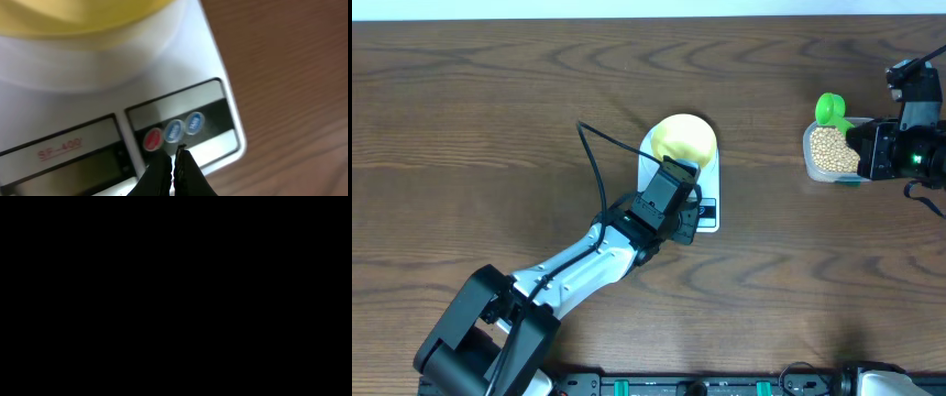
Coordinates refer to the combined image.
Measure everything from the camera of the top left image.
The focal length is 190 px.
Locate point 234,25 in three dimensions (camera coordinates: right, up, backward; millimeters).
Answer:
(52, 63, -162)

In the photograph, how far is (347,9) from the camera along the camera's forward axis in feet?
0.64

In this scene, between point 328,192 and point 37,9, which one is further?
point 328,192

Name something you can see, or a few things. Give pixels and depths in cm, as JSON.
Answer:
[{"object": "blue button", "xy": [173, 130], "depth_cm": 12.2}, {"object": "red button", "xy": [153, 140], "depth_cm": 11.9}]

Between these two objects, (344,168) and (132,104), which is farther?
(344,168)

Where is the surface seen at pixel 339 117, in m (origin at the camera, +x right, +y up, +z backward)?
(0.158, -0.018, -0.177)

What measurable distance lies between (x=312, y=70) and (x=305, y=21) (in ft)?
0.16

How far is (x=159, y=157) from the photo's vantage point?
3.32 inches

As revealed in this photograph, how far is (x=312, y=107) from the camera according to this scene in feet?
0.56

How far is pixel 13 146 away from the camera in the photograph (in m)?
0.10

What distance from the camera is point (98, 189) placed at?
0.366ft

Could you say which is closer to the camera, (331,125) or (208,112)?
(208,112)

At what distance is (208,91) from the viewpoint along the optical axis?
12.8cm

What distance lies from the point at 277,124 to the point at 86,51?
0.16 m

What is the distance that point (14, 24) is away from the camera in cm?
8.9

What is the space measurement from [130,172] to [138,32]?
0.08 m

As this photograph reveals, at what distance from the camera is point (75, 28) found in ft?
0.33

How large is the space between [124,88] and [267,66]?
0.411 feet
